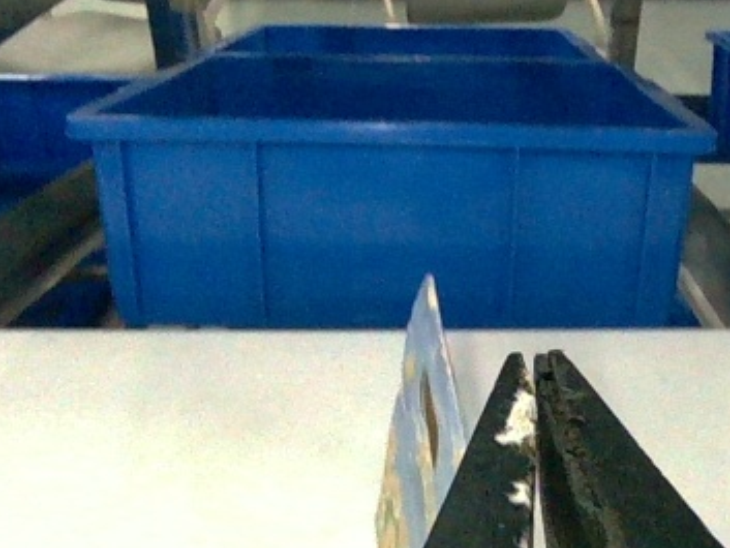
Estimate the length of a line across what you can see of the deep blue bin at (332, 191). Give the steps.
Real span ≈ 42.8 cm
Endpoints: (100, 186), (687, 201)
Span in pixels = √((687 − 100)² + (201 − 186)²) = 587 px
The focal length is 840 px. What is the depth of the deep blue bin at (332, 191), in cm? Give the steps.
Depth = focal length × real span ÷ span in pixels = 840 × 42.8 ÷ 587 = 61.2 cm
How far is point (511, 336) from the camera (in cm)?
56.5
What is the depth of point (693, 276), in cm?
82.1
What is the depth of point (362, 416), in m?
0.498
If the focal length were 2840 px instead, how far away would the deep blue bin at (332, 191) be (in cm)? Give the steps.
Depth = focal length × real span ÷ span in pixels = 2840 × 42.8 ÷ 587 = 207.1 cm
